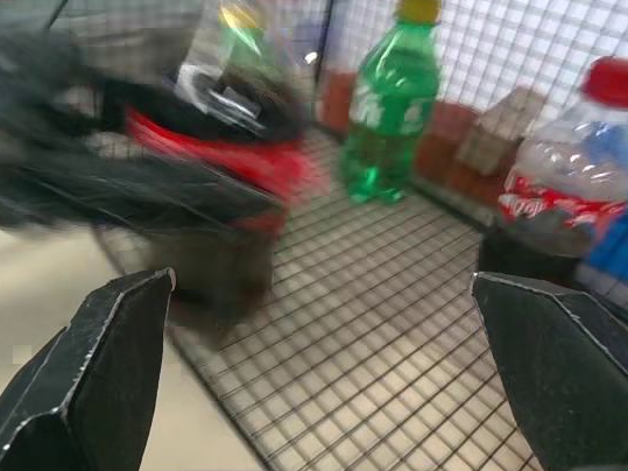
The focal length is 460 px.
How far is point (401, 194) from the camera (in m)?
0.42
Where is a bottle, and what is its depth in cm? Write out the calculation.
Location: (397, 84)
Edge pixels: (355, 85), (431, 109)
Apparent size = sqrt((431 - 355)^2 + (109 - 85)^2) = 80 px
True size: about 6.2 cm
Depth = focal length * true size / apparent size = 460 * 6.2 / 80 = 35.6 cm
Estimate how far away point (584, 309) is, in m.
0.07
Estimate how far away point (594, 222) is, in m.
0.26
